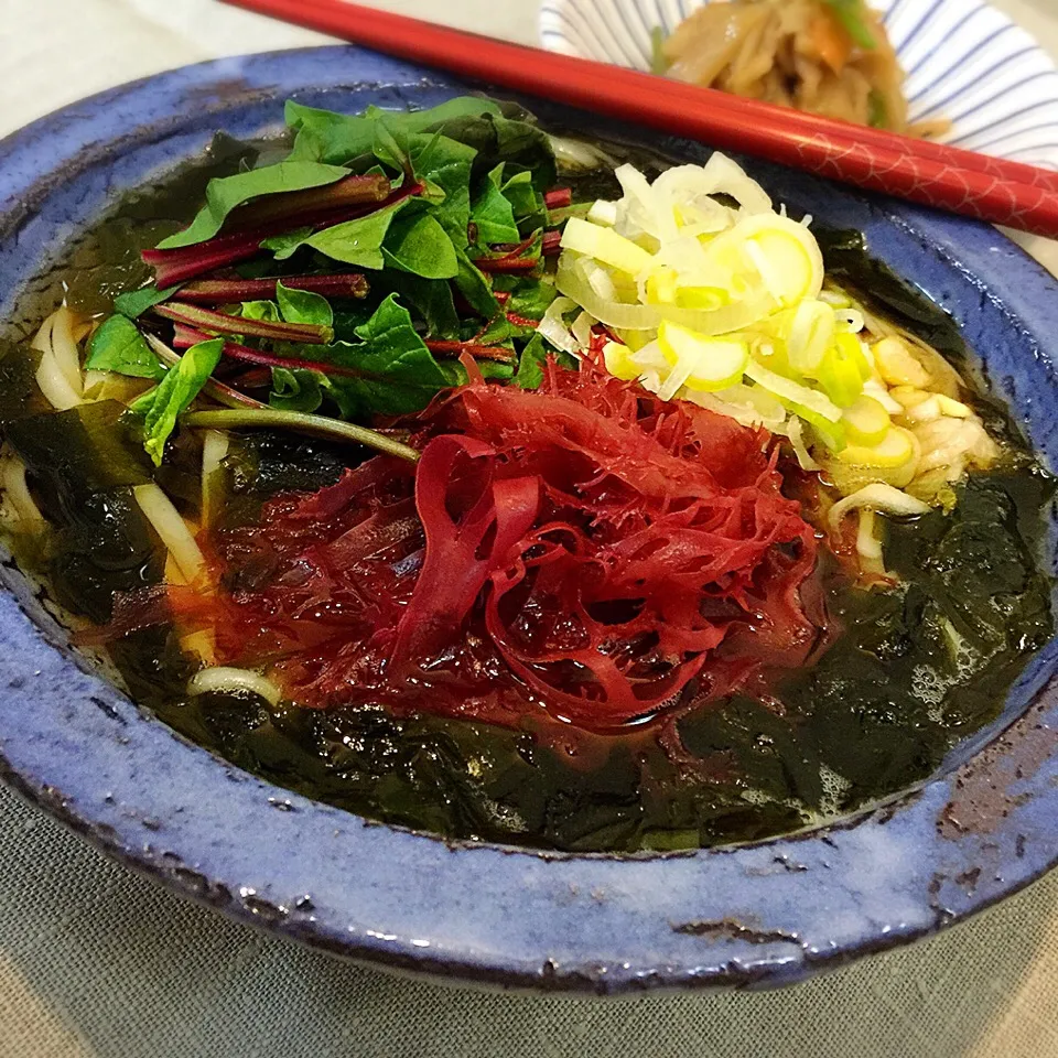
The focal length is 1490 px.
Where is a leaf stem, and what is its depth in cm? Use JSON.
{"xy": [301, 428], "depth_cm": 27.0}
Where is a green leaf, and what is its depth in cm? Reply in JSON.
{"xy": [362, 129], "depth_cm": 28.8}
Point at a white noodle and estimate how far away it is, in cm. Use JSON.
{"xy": [171, 530], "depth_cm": 26.2}
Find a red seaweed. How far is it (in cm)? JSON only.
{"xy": [530, 563], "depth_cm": 24.6}
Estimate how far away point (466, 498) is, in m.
0.26
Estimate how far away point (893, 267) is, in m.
0.33
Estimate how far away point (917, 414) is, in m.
0.30
